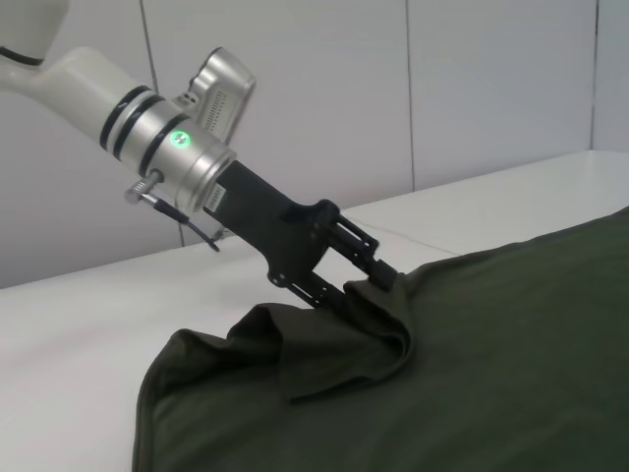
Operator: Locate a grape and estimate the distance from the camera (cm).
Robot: There isn't a grape in this view.
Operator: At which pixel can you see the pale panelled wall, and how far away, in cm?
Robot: <393, 98>, 96.4 centimetres
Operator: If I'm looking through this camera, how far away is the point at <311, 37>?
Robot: The depth is 87.7 centimetres.
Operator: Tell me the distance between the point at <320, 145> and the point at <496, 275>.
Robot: They're about 42.5 centimetres apart.
